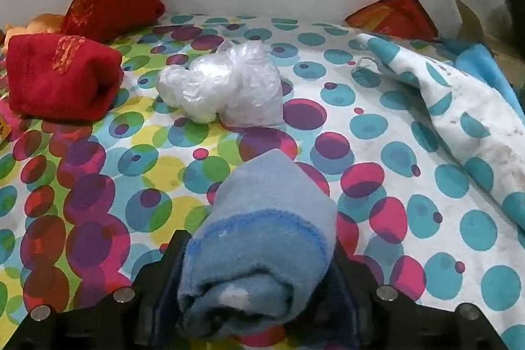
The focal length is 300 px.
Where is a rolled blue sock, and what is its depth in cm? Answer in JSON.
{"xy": [263, 221], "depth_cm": 8.3}
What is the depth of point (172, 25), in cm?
26.8
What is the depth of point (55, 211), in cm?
13.9
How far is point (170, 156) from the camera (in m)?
0.163
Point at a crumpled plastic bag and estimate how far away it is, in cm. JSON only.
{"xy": [224, 86], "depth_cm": 15.1}
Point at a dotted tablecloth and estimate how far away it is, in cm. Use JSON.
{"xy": [349, 144], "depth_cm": 16.5}
